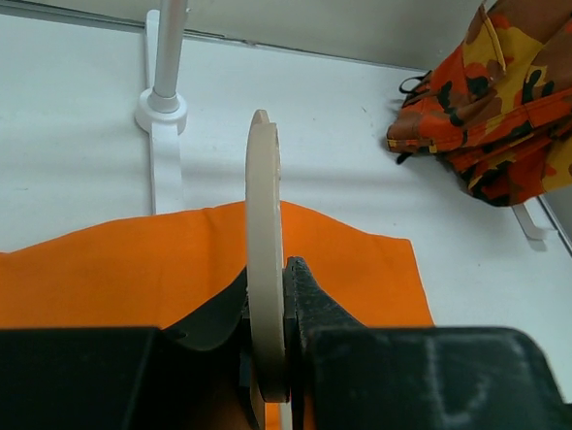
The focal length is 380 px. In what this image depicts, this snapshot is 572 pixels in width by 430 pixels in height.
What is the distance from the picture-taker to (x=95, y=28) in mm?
526

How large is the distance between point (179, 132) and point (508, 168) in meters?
0.450

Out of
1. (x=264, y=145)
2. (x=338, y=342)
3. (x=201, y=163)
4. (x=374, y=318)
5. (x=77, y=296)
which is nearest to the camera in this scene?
(x=338, y=342)

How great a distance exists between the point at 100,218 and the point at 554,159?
523mm

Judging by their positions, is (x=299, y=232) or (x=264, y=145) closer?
(x=264, y=145)

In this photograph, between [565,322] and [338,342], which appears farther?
[565,322]

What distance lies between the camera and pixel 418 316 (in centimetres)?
41.3

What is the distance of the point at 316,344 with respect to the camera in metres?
0.033

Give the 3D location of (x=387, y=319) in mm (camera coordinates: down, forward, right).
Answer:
(111, 398, 107)

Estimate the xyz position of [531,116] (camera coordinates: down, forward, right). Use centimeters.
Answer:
(-11.1, 42.2, 27.8)

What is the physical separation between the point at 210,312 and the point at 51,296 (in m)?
0.275

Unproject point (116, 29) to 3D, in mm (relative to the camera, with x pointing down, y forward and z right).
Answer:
(-261, 539, -239)

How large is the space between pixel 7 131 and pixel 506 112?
1.809ft

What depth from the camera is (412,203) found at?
0.514m

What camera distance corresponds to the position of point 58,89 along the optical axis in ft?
1.480

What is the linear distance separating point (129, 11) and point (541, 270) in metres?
0.692

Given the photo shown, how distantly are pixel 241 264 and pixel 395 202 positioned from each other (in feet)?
0.817

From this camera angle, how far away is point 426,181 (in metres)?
0.545

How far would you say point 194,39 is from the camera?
1.894 ft

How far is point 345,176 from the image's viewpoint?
19.96 inches

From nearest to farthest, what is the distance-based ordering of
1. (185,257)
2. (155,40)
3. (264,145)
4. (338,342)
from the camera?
(338,342)
(264,145)
(185,257)
(155,40)

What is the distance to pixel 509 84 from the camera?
0.436 m

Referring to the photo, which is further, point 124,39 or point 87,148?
point 124,39
